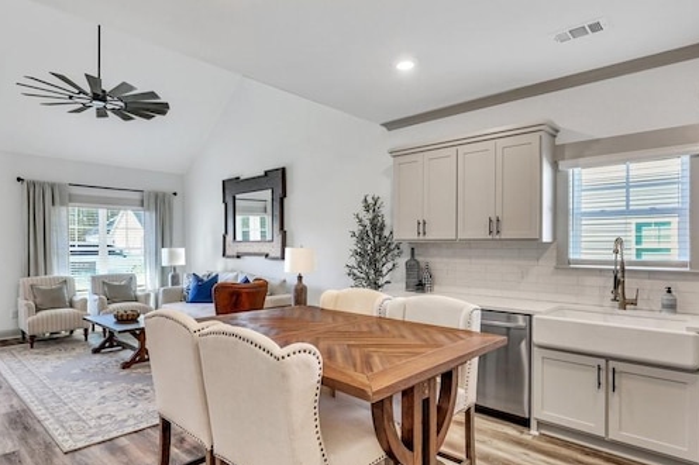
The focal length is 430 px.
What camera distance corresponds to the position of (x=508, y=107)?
3.96 m

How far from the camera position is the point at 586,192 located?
3632 millimetres

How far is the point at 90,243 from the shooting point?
686 cm

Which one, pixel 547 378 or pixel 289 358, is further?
pixel 547 378

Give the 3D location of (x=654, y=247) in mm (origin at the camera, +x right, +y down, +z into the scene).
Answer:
(2228, 118, 3317)

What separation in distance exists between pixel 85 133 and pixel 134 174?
4.18ft

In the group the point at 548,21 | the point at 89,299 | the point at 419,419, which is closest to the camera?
the point at 419,419

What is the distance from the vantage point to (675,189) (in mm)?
3268

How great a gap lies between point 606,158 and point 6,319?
756 cm

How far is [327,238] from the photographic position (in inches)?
214

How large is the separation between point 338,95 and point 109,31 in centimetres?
297

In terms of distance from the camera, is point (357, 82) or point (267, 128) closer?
point (357, 82)

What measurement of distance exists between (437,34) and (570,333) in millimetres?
2152

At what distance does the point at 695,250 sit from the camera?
312 centimetres

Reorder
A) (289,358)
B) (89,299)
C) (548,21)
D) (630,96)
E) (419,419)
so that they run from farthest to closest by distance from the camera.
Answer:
(89,299)
(630,96)
(548,21)
(419,419)
(289,358)

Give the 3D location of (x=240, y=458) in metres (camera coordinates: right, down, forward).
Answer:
(-0.42, 0.86, 1.57)

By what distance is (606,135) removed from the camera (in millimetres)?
3479

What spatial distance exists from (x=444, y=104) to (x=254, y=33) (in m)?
2.08

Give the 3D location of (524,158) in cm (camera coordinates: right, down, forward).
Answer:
(137, -57, 352)

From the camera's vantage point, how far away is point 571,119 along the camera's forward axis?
143 inches

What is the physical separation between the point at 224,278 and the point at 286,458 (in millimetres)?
5346

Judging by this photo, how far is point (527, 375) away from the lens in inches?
125

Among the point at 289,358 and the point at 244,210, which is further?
the point at 244,210
